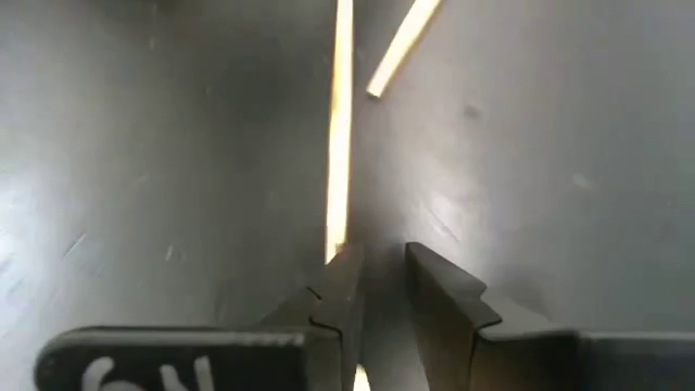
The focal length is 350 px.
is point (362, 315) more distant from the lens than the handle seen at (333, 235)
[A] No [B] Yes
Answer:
[A]
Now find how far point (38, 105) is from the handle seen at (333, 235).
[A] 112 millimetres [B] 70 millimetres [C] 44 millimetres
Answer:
[A]
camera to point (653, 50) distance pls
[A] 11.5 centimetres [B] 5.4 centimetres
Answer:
[A]
